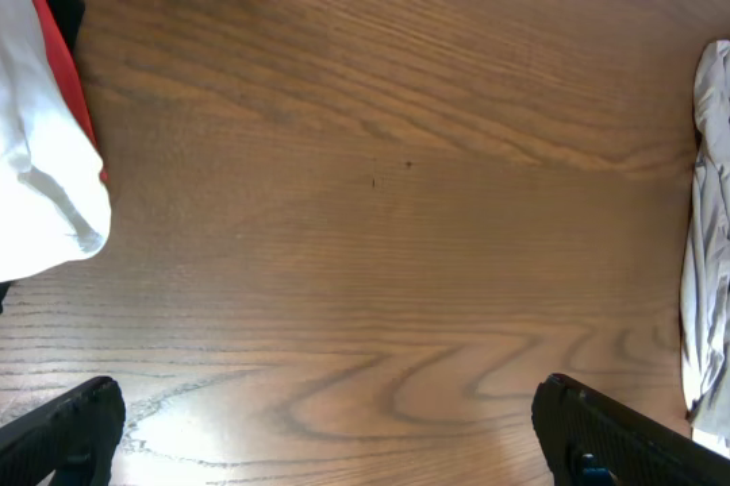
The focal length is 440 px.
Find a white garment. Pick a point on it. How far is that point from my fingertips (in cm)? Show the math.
Where the fingertips would meet: pixel (325, 398), depth ≈ 9.5 cm
White garment: pixel (715, 197), depth ≈ 55.8 cm
Forward = object depth − fingertip depth = 55.8 − 9.5 = 46.3 cm
Right of the fingertips ≈ 49.7 cm
Down from the fingertips ≈ -9.2 cm
Total distance = √(forward² + right² + down²) = √(46.3² + 49.7² + (-9.2)²) = 68.5 cm
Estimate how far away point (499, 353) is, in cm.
43.9
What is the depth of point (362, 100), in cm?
34.7
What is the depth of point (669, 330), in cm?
57.7
